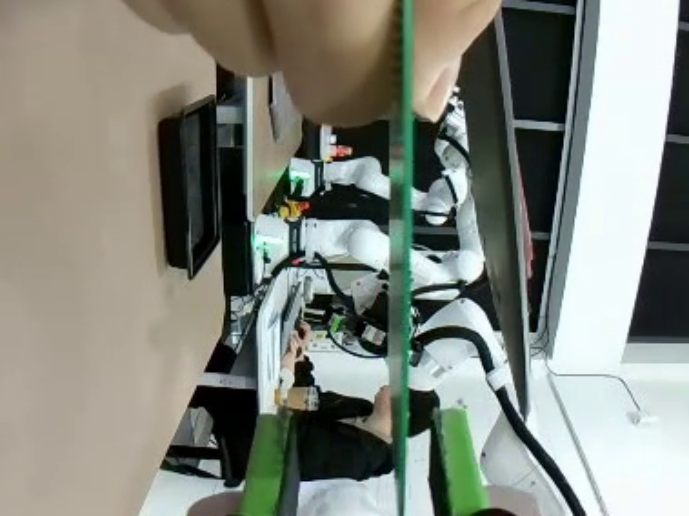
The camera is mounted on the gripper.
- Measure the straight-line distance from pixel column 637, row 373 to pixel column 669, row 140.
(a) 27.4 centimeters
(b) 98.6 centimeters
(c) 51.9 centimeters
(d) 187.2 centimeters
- (d)
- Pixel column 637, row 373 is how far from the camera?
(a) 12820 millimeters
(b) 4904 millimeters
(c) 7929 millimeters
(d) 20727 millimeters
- (b)
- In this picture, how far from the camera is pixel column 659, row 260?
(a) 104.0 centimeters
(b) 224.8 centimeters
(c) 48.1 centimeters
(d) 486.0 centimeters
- (d)
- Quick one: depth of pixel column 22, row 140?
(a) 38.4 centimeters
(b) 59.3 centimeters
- (a)
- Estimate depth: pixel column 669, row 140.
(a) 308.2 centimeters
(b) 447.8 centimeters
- (b)
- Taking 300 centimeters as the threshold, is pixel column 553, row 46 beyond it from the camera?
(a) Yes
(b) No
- (a)
